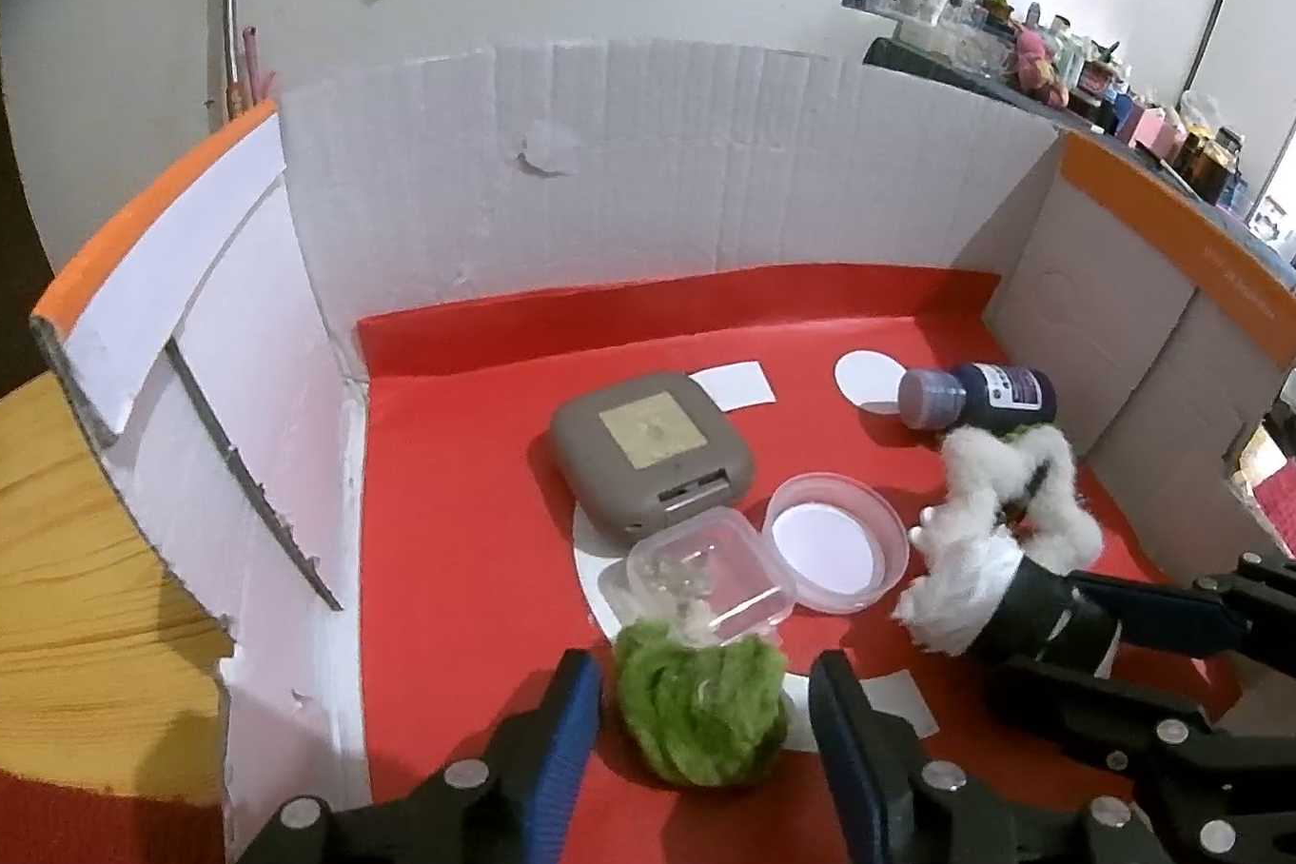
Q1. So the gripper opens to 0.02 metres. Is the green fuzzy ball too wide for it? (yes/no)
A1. Yes.

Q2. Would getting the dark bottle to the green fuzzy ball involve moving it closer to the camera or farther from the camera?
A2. closer

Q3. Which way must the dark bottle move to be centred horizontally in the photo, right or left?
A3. left

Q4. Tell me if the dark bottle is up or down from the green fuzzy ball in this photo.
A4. up

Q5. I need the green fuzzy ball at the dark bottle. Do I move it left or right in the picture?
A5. right

